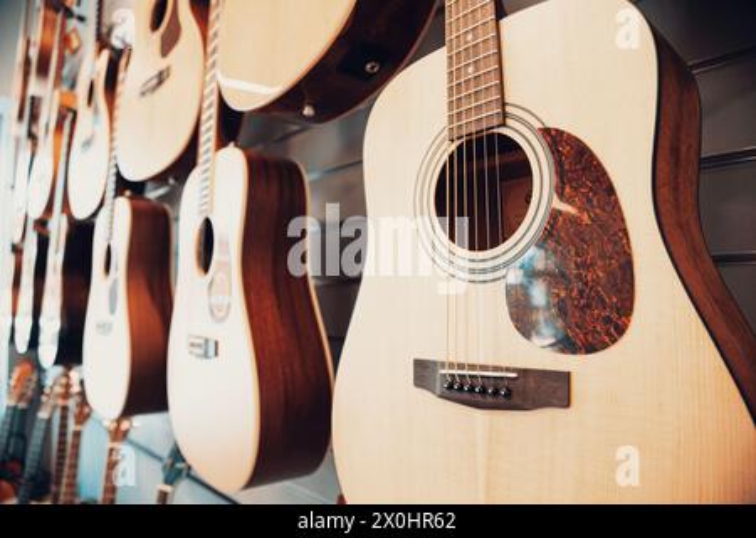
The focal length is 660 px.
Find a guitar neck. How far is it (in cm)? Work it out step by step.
Location: (115, 145)
Edges: (108, 242), (125, 47)
Size in the image = sqrt((125 - 108)**2 + (242 - 47)**2) = 196 px
Real size ~ 44.1 cm
Depth = focal length * real size / size in the image = 660 * 44.1 / 196 = 148.5 cm
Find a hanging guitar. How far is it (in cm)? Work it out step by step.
Location: (128, 298)
Edges: (128, 49), (128, 416)
Size in the image = 416 - 49 = 367 px
Real size ~ 73.4 cm
Depth = focal length * real size / size in the image = 660 * 73.4 / 367 = 132.0 cm
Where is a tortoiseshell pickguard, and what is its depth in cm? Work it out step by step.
Location: (575, 261)
Edges: (568, 353), (583, 143)
Size in the image = sqrt((583 - 568)**2 + (353 - 143)**2) = 211 px
Real size ~ 21.3 cm
Depth = focal length * real size / size in the image = 660 * 21.3 / 211 = 66.6 cm
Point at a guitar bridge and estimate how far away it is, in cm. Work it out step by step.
Location: (494, 385)
Edges: (415, 377), (568, 394)
Size in the image = sqrt((568 - 415)**2 + (394 - 377)**2) = 154 px
Real size ~ 16.2 cm
Depth = focal length * real size / size in the image = 660 * 16.2 / 154 = 69.4 cm
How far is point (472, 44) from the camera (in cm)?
77.4
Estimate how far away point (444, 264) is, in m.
0.766
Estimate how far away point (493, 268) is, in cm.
72.2
